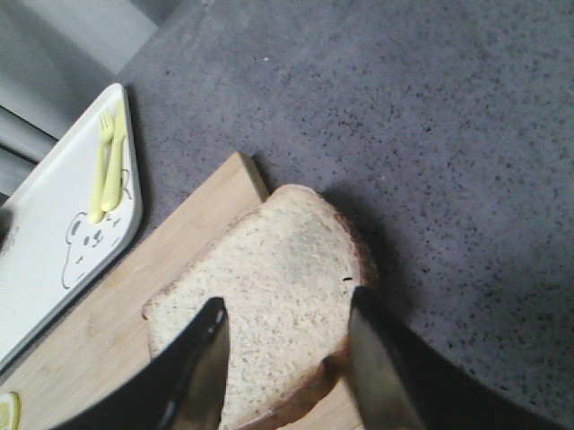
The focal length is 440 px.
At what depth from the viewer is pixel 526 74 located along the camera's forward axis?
21.6 centimetres

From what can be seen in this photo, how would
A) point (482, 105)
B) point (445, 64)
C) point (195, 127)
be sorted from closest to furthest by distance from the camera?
point (482, 105), point (445, 64), point (195, 127)

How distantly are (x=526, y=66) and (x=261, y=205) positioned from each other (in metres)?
0.150

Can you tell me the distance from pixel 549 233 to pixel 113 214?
363 millimetres

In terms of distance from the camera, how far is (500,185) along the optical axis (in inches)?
7.91

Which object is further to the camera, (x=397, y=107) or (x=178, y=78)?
(x=178, y=78)

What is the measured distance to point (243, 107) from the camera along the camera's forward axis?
1.195 feet

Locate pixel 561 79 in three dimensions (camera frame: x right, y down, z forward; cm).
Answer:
(12.7, -5.8, 20.4)

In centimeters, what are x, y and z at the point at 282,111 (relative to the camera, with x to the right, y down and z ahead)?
(-0.1, -6.9, 32.8)

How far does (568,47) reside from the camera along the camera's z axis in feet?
0.683

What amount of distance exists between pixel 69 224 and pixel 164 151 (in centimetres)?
15.1

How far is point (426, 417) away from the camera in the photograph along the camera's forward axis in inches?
2.40

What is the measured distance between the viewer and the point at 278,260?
0.731 feet

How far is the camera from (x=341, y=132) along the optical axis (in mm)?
280

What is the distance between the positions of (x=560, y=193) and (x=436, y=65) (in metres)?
0.105

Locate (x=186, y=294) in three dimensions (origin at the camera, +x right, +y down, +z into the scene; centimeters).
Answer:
(-5.6, 5.2, 25.7)

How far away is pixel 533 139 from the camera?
200 mm

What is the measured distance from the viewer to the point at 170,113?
1.460 ft

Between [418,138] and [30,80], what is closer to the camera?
[418,138]

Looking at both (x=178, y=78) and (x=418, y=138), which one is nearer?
(x=418, y=138)

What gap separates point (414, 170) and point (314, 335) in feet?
0.334

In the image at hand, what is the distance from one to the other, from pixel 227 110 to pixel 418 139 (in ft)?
0.623

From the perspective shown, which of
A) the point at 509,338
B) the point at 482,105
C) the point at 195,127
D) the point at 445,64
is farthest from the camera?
the point at 195,127
